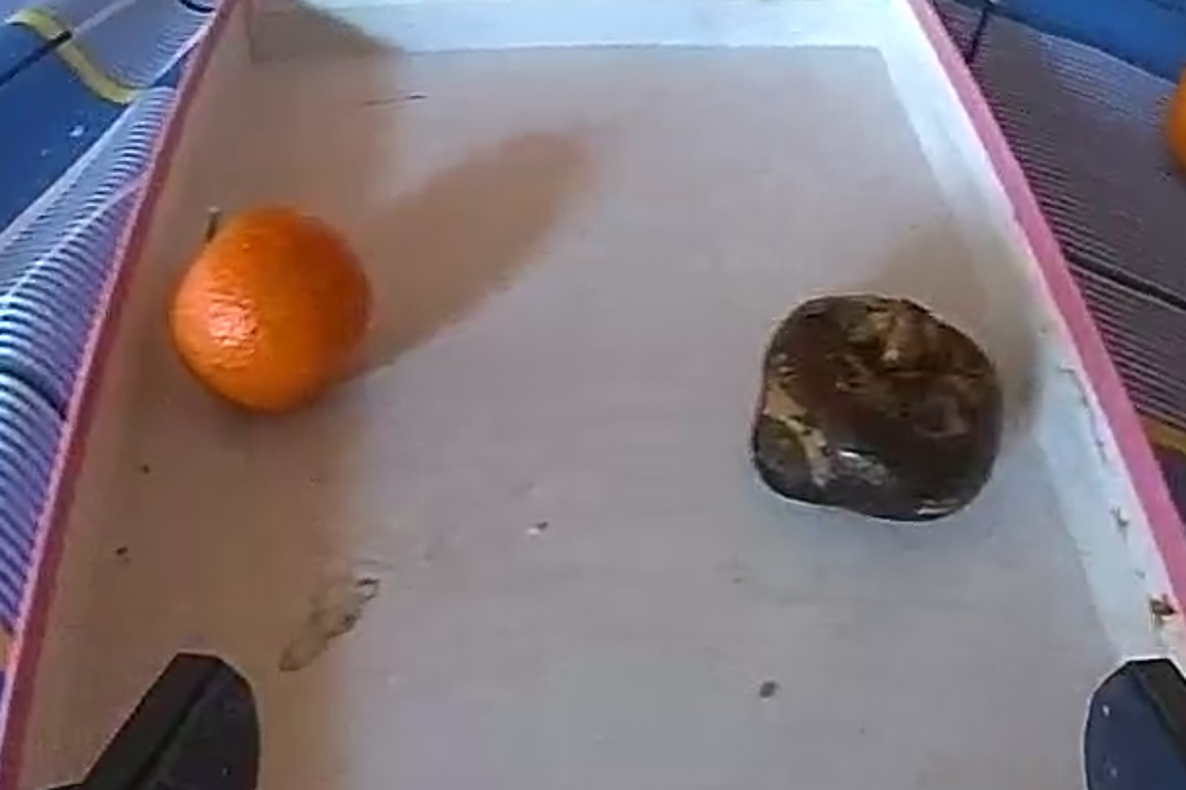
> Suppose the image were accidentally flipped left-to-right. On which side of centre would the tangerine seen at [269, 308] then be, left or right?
right
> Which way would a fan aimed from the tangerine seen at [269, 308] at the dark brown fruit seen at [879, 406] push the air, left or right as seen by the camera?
right
